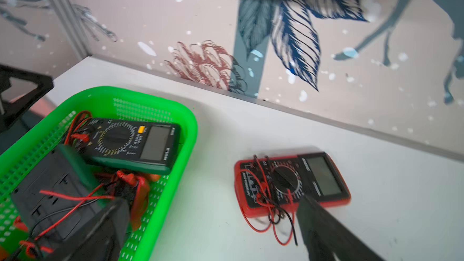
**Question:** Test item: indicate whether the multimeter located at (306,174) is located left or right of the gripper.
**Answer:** Right

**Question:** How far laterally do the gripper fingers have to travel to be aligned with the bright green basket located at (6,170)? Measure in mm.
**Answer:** Left 301 mm

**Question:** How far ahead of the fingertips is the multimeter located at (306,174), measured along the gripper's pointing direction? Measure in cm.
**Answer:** 16.9 cm

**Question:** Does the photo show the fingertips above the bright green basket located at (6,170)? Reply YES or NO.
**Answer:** NO

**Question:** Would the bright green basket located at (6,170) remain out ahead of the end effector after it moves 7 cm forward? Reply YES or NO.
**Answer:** YES

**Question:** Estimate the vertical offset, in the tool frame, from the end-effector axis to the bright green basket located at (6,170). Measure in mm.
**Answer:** Down 109 mm

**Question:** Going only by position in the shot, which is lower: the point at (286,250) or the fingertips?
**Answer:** The point at (286,250)

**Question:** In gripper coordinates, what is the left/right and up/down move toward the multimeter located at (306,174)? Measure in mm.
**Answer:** Right 166 mm; down 155 mm

